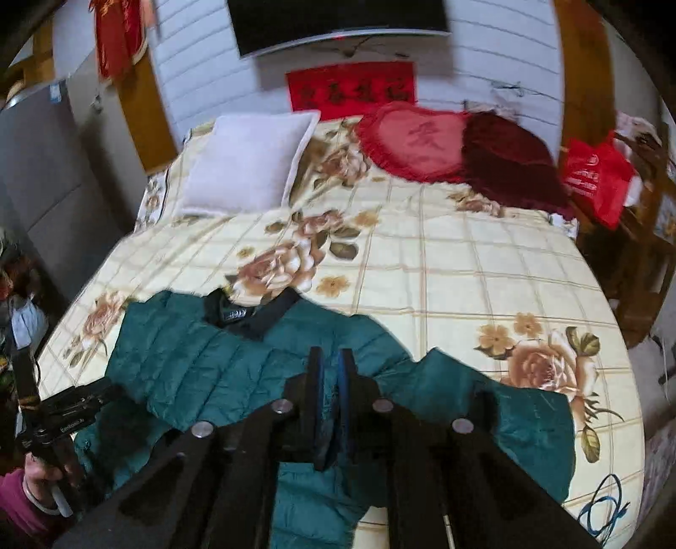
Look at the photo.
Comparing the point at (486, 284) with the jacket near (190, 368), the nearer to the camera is the jacket near (190, 368).
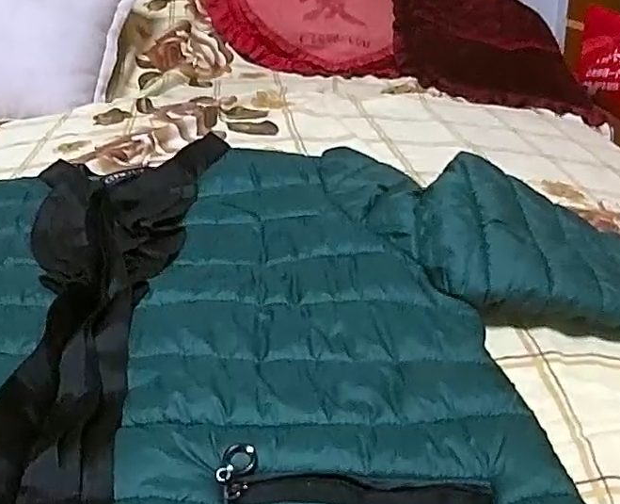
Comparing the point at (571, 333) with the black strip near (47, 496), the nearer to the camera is the black strip near (47, 496).
